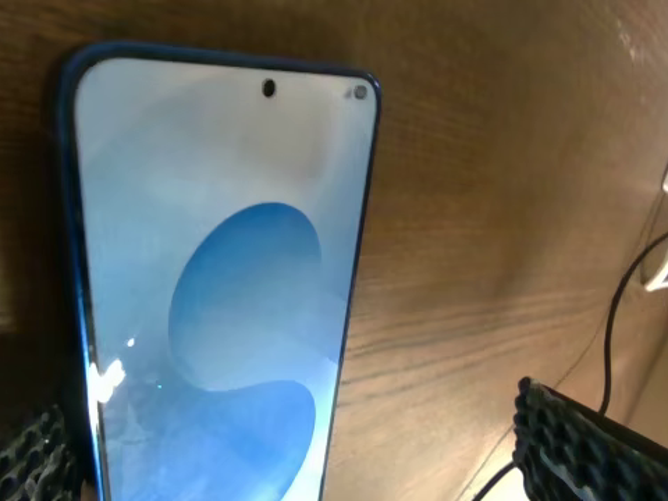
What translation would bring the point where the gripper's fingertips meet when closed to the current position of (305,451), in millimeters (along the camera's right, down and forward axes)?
(-2, 26, 40)

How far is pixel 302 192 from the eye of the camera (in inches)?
3.97

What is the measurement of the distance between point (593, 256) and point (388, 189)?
23.2 centimetres

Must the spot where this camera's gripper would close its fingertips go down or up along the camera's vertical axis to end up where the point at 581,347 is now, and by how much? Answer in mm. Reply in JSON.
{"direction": "down", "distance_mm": 44}

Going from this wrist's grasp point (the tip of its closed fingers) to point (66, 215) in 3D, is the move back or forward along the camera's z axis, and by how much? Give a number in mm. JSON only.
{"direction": "back", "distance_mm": 23}

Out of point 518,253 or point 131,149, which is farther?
point 518,253

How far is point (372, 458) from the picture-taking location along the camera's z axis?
193mm

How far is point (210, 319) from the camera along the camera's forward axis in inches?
3.74

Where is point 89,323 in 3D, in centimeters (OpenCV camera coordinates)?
(-4.3, 1.3, 7.7)

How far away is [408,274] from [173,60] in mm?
112

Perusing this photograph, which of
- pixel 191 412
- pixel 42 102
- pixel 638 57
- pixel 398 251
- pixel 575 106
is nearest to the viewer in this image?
pixel 42 102

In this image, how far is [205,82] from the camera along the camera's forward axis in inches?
3.08

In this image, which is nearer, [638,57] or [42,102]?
[42,102]

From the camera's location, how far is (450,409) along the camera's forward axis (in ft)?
0.761

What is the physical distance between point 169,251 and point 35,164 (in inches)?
1.04

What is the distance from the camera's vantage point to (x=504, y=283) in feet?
0.734

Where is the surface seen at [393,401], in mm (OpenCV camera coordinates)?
(24, 62, 188)

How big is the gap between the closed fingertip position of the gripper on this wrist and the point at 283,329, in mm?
23

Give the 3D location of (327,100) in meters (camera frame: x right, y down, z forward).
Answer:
(-0.001, -0.032, 0.098)

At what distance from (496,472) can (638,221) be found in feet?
0.714

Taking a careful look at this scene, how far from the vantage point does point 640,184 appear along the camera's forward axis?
32.9cm

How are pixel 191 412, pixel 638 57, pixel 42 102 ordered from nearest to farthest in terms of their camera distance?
pixel 42 102
pixel 191 412
pixel 638 57

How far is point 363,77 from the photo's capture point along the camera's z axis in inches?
4.06

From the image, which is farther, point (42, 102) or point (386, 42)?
point (386, 42)

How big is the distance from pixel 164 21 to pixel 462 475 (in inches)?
11.48

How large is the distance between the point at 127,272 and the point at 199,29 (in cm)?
4.8

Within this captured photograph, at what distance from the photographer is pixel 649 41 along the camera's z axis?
9.74 inches
